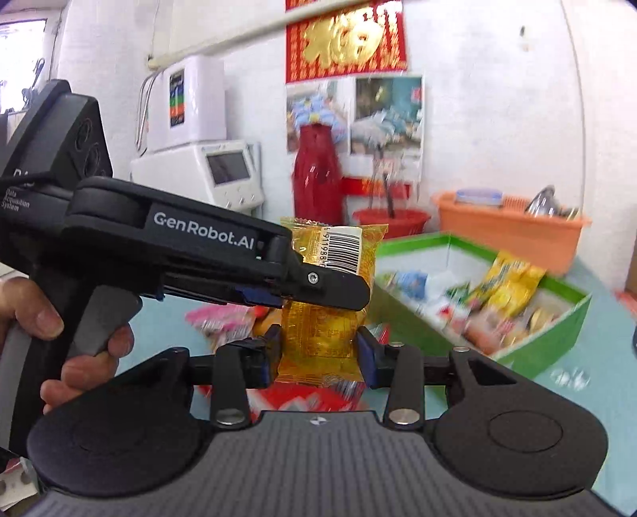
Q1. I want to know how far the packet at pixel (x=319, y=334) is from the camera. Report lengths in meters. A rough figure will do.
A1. 0.13 m

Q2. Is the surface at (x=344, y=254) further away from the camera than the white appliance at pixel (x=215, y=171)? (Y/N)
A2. N

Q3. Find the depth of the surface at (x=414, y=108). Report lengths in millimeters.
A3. 639 mm

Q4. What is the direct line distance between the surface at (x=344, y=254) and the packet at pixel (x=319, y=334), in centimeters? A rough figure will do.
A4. 4 cm

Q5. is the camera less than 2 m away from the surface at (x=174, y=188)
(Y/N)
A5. Y

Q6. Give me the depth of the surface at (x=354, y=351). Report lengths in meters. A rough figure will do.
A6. 0.13 m

